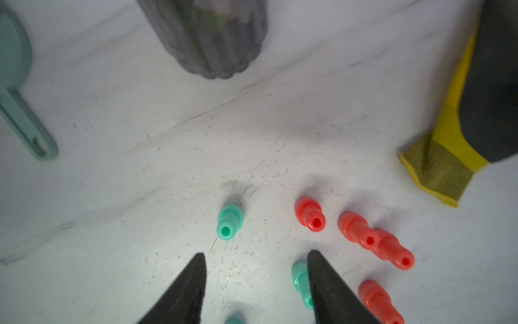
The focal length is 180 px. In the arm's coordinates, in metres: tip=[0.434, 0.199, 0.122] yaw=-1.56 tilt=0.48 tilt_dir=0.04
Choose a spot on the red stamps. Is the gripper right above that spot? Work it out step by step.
Red stamps: pixel (358, 230)
Spot straight below the gripper: (258, 209)
Error right in the picture: about 0.092 m
Error up in the picture: about -0.009 m
Picture right, in the arm's axes = (cos(yaw), sin(yaw)) = (cos(-1.56), sin(-1.56)) = (0.011, -1.000)
Picture up, in the arm's axes = (-sin(yaw), cos(yaw)) = (1.000, 0.011)
Move = error right * picture right + error up * picture up = 0.092 * (0.011, -1.000) + (-0.009) * (1.000, 0.011) = (-0.008, -0.092) m
New position = tip + move = (0.434, 0.199) + (-0.008, -0.092) = (0.426, 0.107) m
Length of the move = sqrt((-0.008)^2 + (-0.092)^2) = 0.092 m
Lined up (within 0.02 m)? 0.092 >= 0.02, so no
